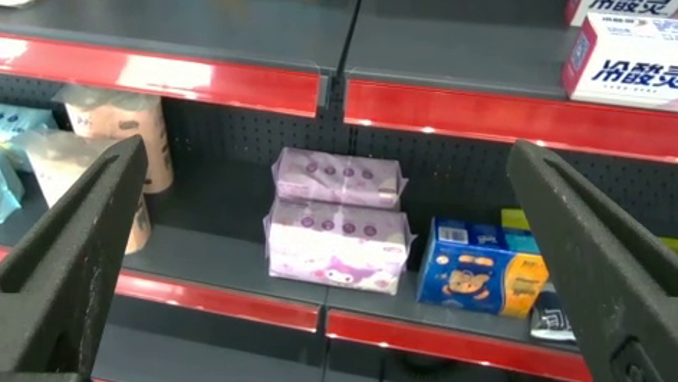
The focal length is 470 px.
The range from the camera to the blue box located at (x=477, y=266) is 625mm.
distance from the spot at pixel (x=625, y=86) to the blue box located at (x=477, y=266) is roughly 300mm
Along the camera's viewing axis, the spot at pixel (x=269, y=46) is 417mm out.
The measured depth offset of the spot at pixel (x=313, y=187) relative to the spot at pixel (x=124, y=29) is 270mm.
